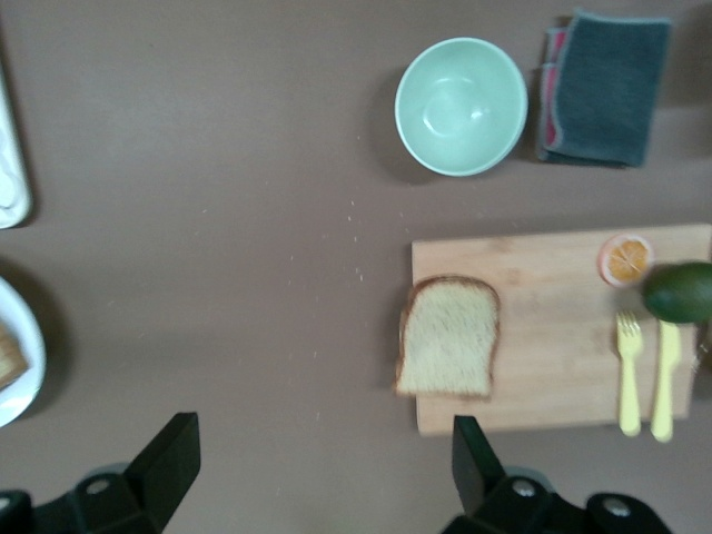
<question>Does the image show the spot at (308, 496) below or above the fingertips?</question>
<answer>below</answer>
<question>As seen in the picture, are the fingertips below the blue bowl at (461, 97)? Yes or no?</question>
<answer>yes</answer>
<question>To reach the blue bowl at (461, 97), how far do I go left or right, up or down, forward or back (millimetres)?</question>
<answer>114 to the right; 198 up; 283 forward</answer>
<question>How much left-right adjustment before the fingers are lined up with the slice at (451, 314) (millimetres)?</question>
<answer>114 to the right</answer>
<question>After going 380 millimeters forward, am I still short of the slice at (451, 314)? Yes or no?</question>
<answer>no</answer>
